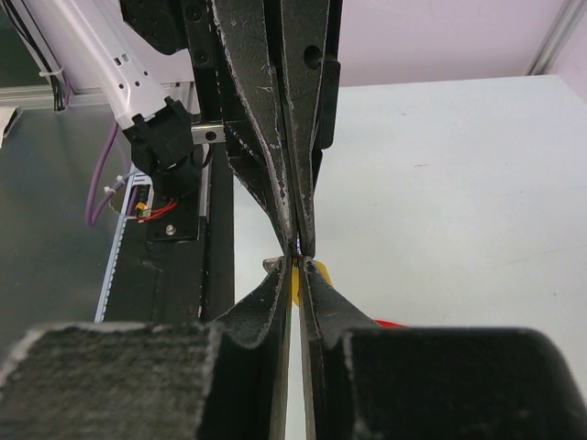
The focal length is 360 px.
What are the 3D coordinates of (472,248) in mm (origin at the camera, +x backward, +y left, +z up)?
(-498, -244, -38)

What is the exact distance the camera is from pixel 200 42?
163 millimetres

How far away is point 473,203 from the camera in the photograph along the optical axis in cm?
54.6

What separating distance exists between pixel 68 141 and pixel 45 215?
174 mm

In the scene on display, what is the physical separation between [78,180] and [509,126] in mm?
761

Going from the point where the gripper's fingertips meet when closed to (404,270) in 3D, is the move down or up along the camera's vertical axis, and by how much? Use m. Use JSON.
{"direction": "down", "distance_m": 0.049}

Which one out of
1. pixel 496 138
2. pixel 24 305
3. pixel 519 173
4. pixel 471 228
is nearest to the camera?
pixel 24 305

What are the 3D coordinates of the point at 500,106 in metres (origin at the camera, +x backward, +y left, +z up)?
(-0.694, -0.396, 0.225)

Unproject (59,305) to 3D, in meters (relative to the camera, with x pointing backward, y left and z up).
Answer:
(-0.448, 0.301, -0.106)

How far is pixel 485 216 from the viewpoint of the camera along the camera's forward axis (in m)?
0.531

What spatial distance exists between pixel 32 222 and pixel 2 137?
236 mm

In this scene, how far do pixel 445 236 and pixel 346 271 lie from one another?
0.512 feet

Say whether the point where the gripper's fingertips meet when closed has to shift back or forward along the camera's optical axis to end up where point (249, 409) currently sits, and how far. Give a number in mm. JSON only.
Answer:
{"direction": "back", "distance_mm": 97}

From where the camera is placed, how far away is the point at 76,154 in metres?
0.619

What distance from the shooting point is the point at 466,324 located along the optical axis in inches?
17.04

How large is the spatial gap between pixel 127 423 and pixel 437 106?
762 mm

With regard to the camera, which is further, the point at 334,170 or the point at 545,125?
the point at 545,125

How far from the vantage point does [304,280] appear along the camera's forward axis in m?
0.114

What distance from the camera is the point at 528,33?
727 mm

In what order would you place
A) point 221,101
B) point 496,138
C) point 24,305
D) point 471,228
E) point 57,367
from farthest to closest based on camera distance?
1. point 496,138
2. point 471,228
3. point 24,305
4. point 221,101
5. point 57,367

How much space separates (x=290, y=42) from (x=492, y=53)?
31.09 inches

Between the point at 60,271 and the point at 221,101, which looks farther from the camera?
the point at 60,271

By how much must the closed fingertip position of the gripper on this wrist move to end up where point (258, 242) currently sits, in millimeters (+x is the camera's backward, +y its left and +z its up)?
(-358, 54, -12)

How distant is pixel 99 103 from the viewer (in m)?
0.709

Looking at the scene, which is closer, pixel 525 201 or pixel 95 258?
pixel 95 258

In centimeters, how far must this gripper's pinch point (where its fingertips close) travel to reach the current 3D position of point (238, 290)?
32.9

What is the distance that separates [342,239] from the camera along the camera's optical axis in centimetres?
50.9
